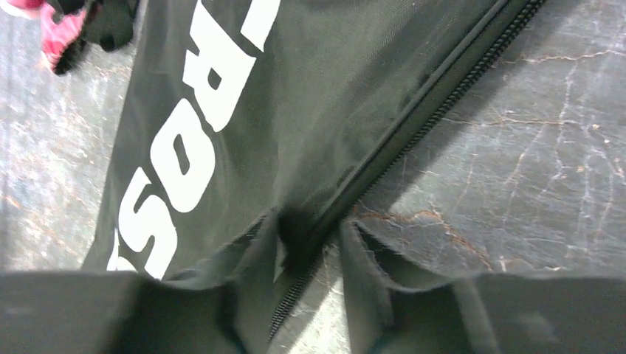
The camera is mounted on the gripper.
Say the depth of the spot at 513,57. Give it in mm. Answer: 119 millimetres
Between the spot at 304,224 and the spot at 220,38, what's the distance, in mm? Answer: 103 millimetres
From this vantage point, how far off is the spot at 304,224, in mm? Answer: 145 millimetres
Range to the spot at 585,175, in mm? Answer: 108 millimetres
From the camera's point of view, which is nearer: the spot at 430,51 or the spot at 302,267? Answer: the spot at 430,51
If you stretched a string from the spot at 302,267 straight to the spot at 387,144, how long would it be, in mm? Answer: 71 millimetres
